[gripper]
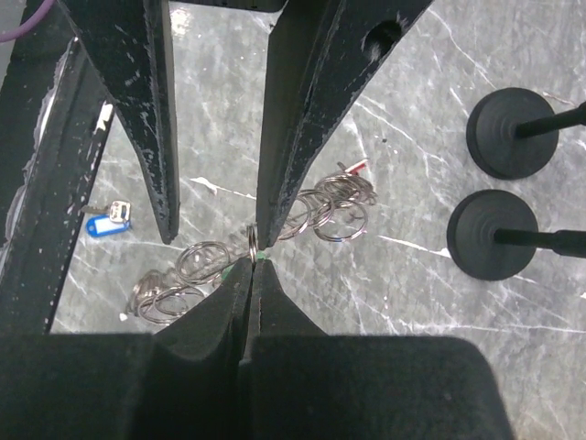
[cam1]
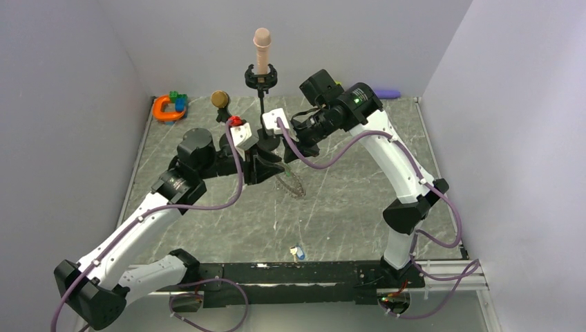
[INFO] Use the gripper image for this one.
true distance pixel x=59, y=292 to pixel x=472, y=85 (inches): 21.2
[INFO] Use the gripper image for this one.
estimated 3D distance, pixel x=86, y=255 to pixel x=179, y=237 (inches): 4.2
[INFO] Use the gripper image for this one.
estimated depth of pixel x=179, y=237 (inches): 17.5
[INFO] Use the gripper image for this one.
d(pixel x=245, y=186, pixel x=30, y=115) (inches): 9.7
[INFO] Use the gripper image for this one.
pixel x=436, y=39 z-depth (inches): 19.0
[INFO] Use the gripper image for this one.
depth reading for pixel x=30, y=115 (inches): 16.3
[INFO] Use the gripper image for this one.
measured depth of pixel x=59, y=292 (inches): 16.9
